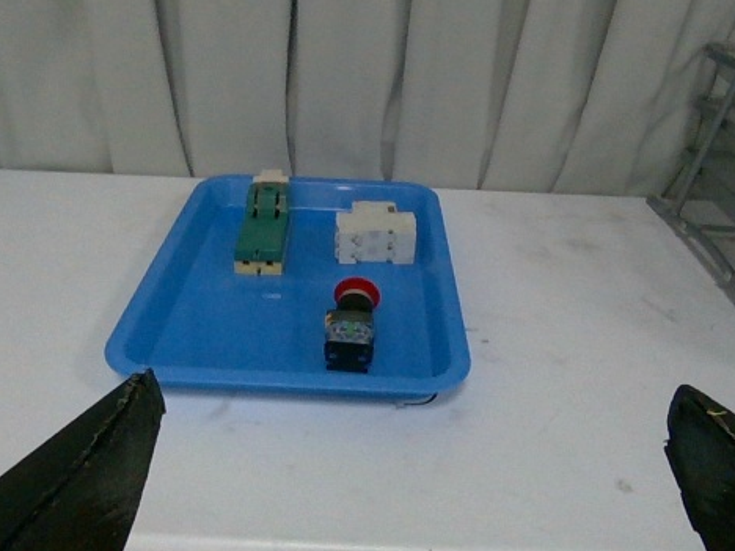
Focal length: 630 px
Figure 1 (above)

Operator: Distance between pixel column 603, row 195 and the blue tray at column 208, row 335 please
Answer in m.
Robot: They're about 0.504 m apart.
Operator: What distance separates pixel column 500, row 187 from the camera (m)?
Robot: The camera is 0.752 m from pixel column 500, row 187.
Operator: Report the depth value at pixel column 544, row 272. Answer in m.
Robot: Approximately 0.616 m.
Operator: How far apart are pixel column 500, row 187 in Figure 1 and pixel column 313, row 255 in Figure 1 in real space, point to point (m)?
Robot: It comes to 0.264 m.
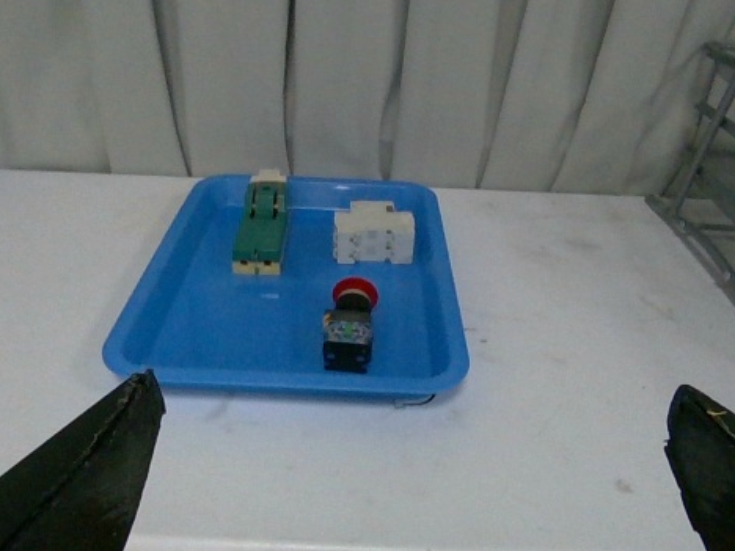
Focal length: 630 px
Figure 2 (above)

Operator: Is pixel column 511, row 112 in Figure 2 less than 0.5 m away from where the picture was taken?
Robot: No.
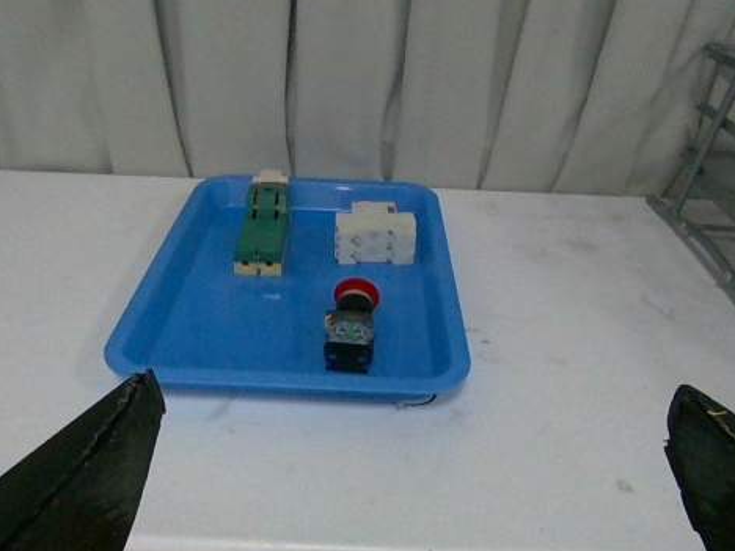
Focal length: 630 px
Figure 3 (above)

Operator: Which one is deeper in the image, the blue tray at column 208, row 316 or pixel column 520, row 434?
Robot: Farther: the blue tray at column 208, row 316
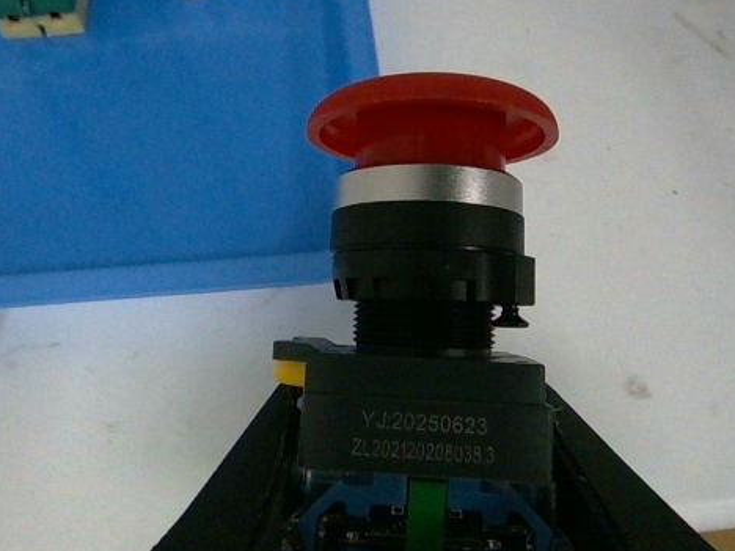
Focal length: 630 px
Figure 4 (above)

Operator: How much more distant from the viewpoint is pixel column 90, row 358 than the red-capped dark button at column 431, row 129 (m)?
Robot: 0.174 m behind.
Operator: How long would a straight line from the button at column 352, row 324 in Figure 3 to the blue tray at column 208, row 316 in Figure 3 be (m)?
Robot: It's about 0.133 m.
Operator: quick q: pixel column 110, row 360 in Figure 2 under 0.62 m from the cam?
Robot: Yes.
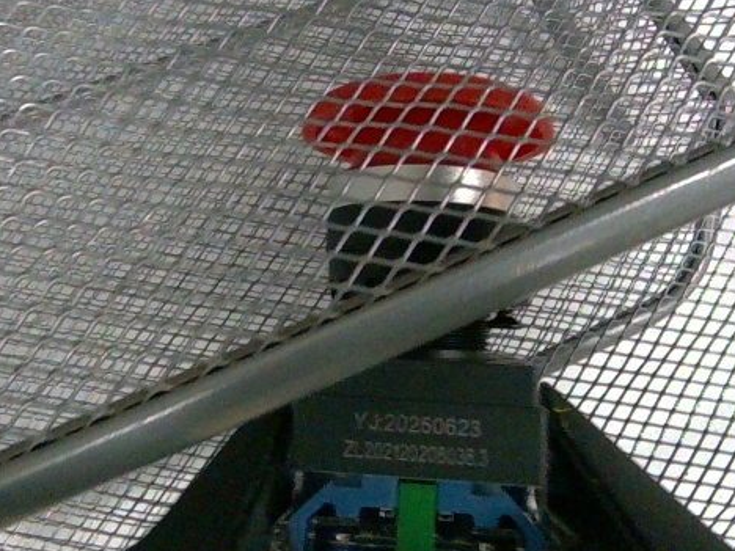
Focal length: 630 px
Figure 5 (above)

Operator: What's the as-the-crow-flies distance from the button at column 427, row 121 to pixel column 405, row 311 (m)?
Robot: It comes to 0.028 m.
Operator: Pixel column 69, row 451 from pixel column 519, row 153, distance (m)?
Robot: My estimate is 0.069 m.
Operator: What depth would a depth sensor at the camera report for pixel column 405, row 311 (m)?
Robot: Its depth is about 0.077 m.
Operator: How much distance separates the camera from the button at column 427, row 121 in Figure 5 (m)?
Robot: 0.086 m or so.
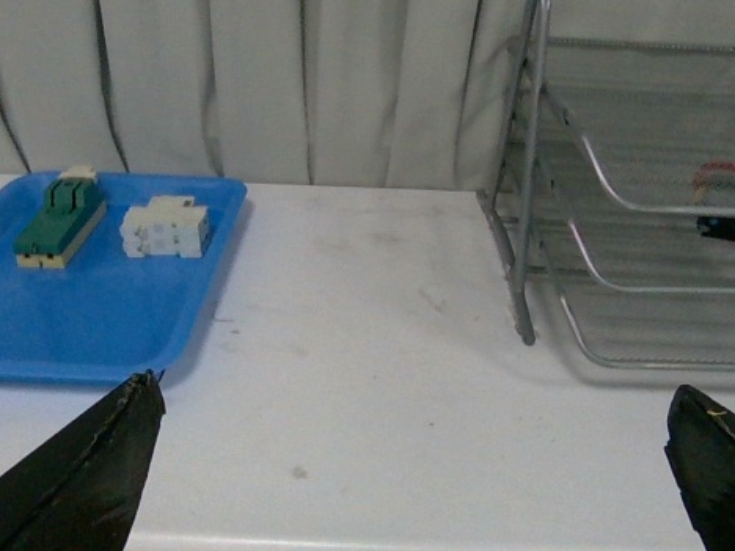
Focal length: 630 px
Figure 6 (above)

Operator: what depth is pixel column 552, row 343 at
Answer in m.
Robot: The camera is 0.528 m from pixel column 552, row 343.
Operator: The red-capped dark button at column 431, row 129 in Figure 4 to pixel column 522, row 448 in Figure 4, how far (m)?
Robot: That's roughly 0.041 m.
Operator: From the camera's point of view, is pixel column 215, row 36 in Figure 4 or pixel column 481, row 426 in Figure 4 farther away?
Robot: Probably pixel column 215, row 36 in Figure 4.
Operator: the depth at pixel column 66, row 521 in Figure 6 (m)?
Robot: Maybe 0.074 m.
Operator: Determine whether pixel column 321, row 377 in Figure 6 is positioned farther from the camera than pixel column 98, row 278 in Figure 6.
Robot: No.
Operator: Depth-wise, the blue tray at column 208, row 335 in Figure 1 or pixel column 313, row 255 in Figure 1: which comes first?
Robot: The blue tray at column 208, row 335 in Figure 1 is nearer the lens.
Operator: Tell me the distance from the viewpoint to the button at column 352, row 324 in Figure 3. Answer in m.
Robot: The button at column 352, row 324 in Figure 3 sits about 0.478 m away.
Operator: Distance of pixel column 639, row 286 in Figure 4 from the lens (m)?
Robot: Approximately 0.283 m.
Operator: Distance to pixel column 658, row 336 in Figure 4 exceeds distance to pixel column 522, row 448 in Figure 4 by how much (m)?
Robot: It's 0.199 m farther away.
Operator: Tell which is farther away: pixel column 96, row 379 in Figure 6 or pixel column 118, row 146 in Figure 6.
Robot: pixel column 118, row 146 in Figure 6
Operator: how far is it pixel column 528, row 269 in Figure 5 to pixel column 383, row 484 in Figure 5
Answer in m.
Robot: Best guess: 0.031 m.
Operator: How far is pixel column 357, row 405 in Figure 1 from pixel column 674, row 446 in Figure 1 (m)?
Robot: ~0.363 m
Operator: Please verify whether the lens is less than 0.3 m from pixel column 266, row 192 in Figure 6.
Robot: No.
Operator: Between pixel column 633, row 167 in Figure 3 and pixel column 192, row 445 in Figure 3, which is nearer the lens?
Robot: Looks like pixel column 192, row 445 in Figure 3.
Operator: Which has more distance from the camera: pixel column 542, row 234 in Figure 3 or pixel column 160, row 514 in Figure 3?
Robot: Pixel column 542, row 234 in Figure 3 sits farther back.
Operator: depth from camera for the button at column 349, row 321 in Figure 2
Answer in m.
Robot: 0.477 m, roughly.
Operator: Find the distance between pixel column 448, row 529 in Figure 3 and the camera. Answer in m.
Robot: About 0.373 m.
